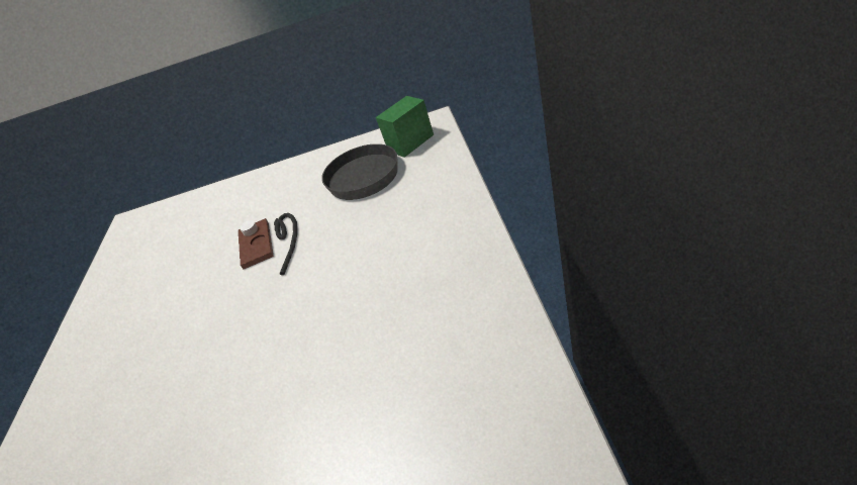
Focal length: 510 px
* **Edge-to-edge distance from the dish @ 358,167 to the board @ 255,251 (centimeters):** 10
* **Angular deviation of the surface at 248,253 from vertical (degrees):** 90
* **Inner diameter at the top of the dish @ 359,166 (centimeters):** 12
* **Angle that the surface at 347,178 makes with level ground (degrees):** 0
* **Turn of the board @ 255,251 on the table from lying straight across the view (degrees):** 71
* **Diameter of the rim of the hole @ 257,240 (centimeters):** 2
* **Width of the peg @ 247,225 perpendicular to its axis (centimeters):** 2
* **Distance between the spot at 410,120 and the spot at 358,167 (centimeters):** 11
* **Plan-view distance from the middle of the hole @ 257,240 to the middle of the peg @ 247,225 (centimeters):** 3
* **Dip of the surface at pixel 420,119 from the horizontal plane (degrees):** 90
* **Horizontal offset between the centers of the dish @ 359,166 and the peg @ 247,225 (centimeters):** 19
